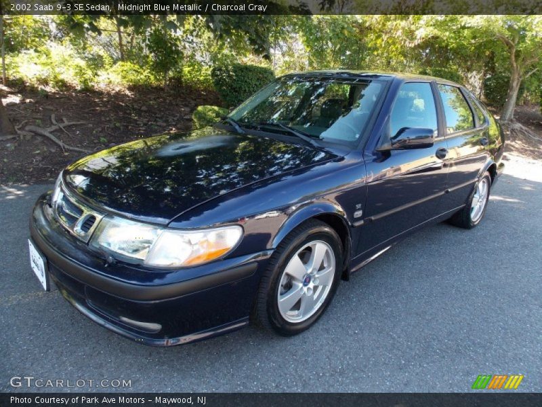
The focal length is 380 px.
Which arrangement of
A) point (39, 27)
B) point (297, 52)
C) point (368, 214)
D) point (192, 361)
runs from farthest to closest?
point (297, 52) → point (39, 27) → point (368, 214) → point (192, 361)

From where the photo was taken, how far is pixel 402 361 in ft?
7.37

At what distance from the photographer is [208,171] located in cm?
226

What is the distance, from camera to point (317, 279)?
8.02ft

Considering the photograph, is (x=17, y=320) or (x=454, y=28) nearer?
(x=17, y=320)

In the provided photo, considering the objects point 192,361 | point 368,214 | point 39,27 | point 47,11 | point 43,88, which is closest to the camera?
point 192,361

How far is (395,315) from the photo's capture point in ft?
8.82

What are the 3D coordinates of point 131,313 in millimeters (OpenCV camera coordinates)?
(-664, 522, 1822)

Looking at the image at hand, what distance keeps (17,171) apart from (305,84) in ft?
14.0

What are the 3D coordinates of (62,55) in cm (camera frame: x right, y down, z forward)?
(-465, -330, 852)

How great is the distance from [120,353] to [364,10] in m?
10.8

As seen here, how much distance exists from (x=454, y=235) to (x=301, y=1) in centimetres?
526

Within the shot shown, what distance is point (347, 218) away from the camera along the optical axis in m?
2.49

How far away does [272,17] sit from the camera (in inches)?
233

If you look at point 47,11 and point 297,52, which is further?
point 297,52

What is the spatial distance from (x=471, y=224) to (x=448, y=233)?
342 millimetres

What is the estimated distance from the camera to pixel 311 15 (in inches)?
312

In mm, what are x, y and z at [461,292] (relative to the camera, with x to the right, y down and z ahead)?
(1511, 708, 3037)

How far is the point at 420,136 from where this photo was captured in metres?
2.70

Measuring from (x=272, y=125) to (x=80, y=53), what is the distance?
8149 millimetres

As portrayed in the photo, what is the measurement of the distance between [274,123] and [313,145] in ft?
1.72

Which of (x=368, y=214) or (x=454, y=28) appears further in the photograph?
(x=454, y=28)

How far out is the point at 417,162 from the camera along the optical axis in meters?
2.99
